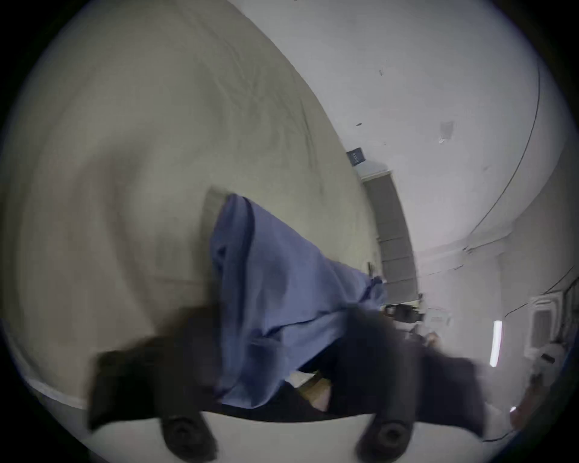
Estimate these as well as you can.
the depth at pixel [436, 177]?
140.2 centimetres

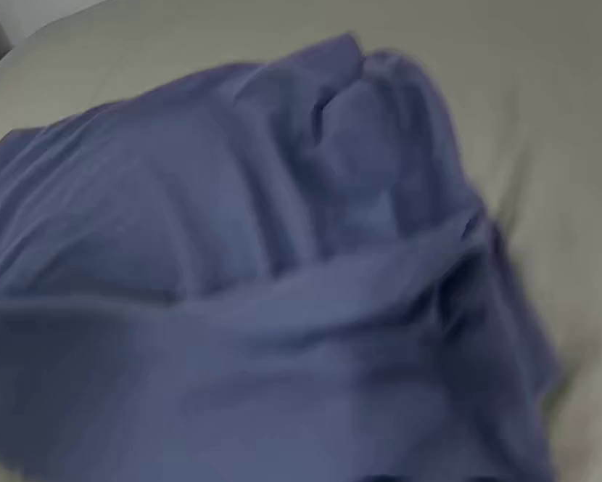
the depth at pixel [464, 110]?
29.4 centimetres

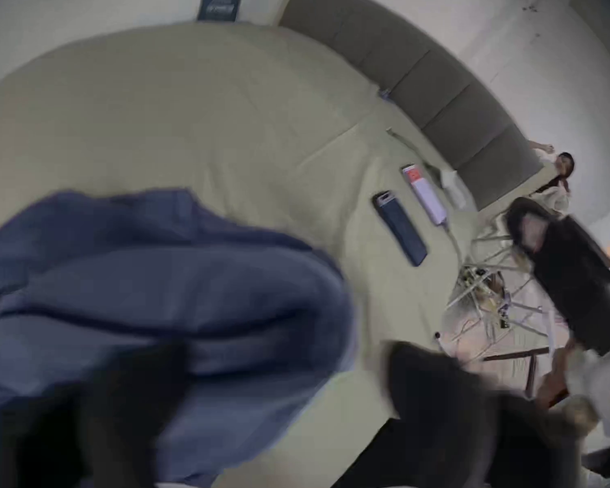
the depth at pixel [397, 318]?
31.8 centimetres

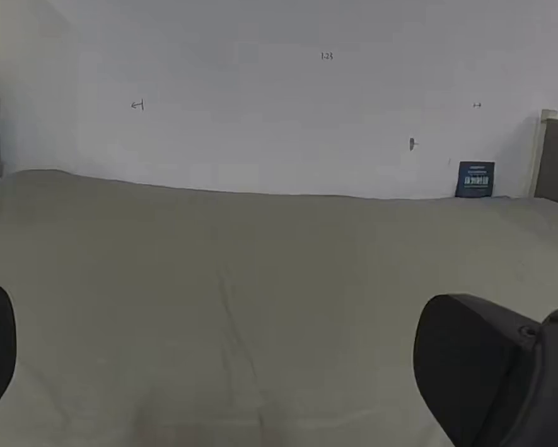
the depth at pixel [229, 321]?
57.4 centimetres

